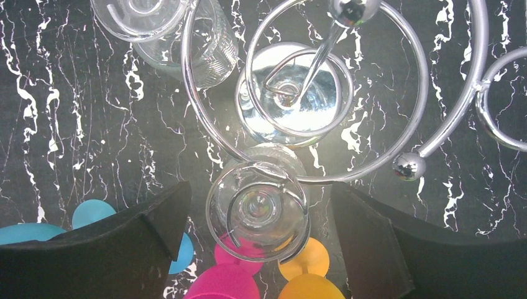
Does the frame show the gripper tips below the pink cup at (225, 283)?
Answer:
no
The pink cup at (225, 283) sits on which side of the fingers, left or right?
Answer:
left
